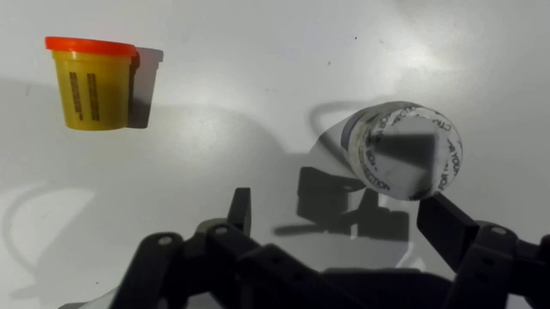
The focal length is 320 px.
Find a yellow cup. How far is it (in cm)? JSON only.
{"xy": [92, 61], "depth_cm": 19.0}
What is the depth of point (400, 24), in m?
0.205
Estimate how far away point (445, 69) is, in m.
0.206
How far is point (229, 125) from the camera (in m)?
0.229
